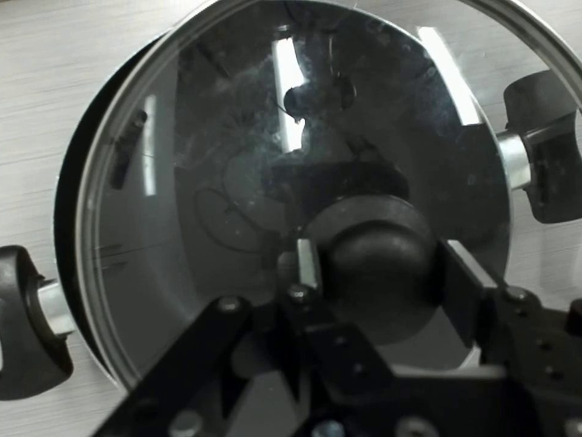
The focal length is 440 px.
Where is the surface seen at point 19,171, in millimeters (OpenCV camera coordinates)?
(-203, -35, 336)

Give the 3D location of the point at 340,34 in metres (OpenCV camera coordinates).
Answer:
(0.022, -0.082, 0.198)

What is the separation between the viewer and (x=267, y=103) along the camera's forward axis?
0.202 metres

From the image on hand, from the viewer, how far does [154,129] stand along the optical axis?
0.668 ft

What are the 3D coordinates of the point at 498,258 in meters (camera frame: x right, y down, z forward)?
(0.099, 0.019, 0.213)

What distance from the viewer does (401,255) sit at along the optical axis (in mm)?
156

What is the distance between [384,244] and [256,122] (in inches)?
3.37

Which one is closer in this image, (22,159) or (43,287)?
(43,287)

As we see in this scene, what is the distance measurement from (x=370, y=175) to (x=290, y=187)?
0.038 metres

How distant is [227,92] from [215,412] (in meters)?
0.144

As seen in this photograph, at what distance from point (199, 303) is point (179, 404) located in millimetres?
133

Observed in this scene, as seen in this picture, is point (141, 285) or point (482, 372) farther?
point (141, 285)

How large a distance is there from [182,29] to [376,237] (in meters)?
0.125

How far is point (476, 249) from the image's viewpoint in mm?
212

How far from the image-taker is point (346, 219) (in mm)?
167

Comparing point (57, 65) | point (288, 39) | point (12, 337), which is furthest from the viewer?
point (57, 65)

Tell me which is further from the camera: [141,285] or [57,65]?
[57,65]

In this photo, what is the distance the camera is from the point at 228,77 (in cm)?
20.0

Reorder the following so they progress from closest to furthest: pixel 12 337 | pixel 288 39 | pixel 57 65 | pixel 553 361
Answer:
1. pixel 553 361
2. pixel 288 39
3. pixel 12 337
4. pixel 57 65

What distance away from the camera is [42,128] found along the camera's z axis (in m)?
0.332

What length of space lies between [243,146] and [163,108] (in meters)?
0.040

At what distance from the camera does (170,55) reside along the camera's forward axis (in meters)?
0.198

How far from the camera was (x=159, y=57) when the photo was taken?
19.8 cm
